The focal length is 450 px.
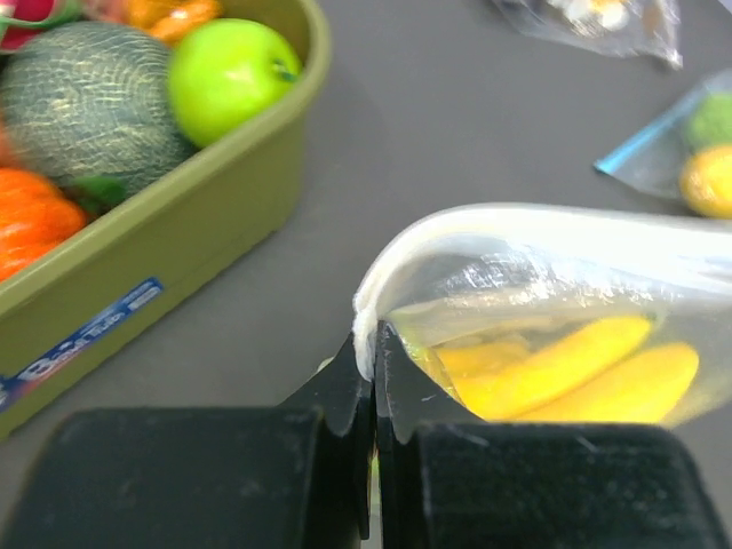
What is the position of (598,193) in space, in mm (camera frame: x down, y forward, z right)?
(-83, 450, 230)

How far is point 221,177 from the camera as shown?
0.781 feet

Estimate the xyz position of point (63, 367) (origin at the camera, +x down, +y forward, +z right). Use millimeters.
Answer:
(56, 269, -188)

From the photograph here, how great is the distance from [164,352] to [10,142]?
0.548 feet

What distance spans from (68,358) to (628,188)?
0.51 metres

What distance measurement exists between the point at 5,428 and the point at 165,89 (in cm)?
23.2

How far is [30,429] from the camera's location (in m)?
0.31

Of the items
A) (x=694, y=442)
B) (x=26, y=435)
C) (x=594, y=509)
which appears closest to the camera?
(x=594, y=509)

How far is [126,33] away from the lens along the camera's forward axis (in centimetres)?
26.4

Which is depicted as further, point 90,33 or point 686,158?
point 686,158

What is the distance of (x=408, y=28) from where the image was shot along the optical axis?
0.51 meters

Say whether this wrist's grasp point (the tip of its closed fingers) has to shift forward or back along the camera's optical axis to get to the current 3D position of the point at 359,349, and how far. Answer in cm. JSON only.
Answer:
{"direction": "back", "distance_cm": 3.4}

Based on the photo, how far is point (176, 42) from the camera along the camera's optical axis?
0.33 m

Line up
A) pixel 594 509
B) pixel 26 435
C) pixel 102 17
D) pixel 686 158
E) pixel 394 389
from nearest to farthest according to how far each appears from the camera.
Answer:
pixel 594 509 → pixel 394 389 → pixel 26 435 → pixel 102 17 → pixel 686 158

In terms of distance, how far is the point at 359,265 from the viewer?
387 millimetres

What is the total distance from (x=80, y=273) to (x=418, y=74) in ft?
1.30

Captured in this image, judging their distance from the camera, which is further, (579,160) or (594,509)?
(579,160)

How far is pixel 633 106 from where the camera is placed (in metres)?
0.50

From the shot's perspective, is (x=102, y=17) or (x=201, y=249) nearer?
(x=201, y=249)

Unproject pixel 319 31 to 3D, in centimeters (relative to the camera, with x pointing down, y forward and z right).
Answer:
(-14.1, 25.7, -3.0)

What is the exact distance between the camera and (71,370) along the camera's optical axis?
28.0 cm

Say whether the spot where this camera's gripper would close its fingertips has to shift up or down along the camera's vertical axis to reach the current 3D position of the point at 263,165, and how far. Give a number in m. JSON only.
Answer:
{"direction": "up", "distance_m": 0.084}

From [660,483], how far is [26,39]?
34.1cm

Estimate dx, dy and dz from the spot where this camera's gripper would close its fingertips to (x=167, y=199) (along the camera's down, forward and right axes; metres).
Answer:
(-0.055, 0.060, -0.097)

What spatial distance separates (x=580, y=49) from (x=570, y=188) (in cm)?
20.6

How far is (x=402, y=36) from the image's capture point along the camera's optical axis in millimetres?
504

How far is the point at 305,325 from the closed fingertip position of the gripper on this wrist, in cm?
21.9
